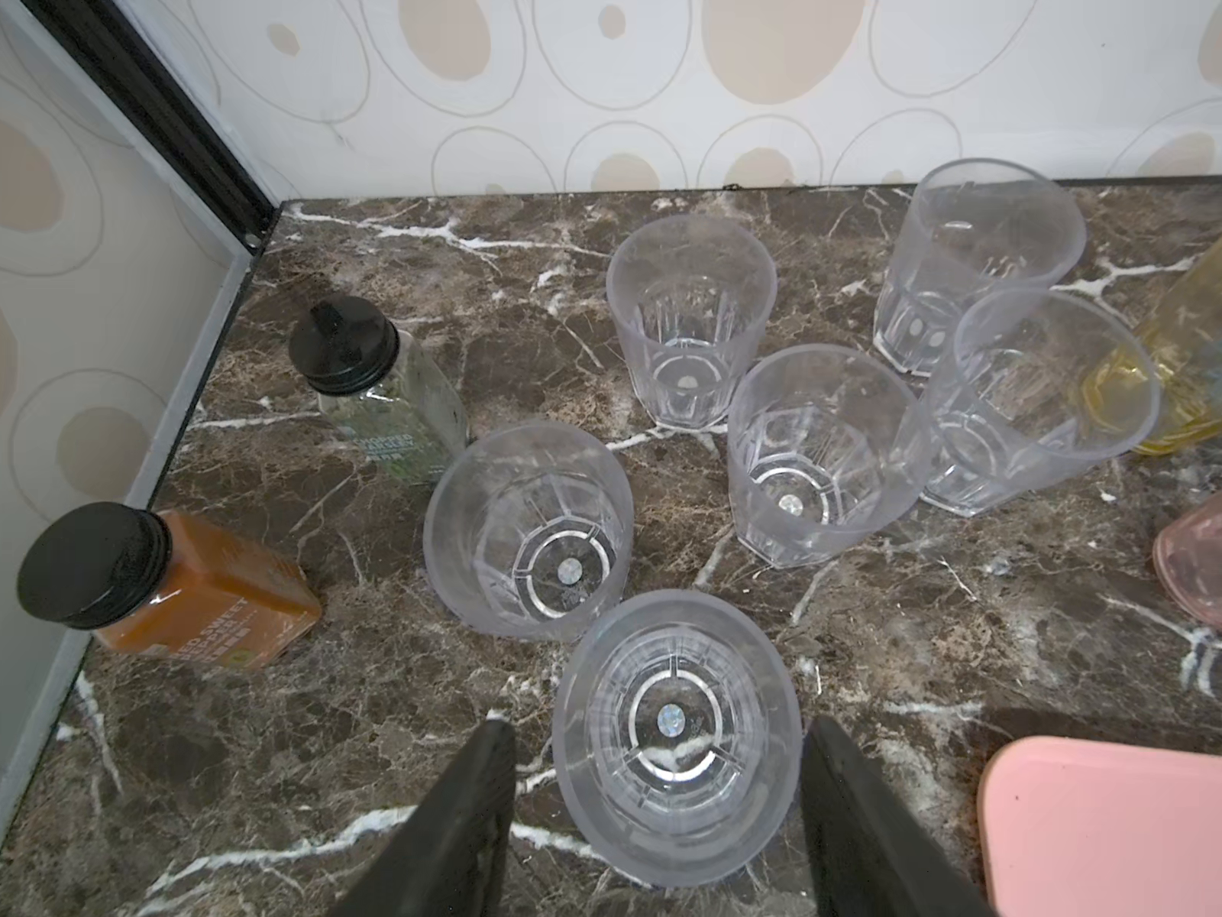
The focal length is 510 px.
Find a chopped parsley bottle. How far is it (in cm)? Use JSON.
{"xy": [383, 393], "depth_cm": 23.6}
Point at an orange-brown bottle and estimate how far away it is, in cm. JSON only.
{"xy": [175, 587], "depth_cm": 20.3}
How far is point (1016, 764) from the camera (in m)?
0.235
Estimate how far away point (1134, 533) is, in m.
0.284
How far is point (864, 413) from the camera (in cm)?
24.7
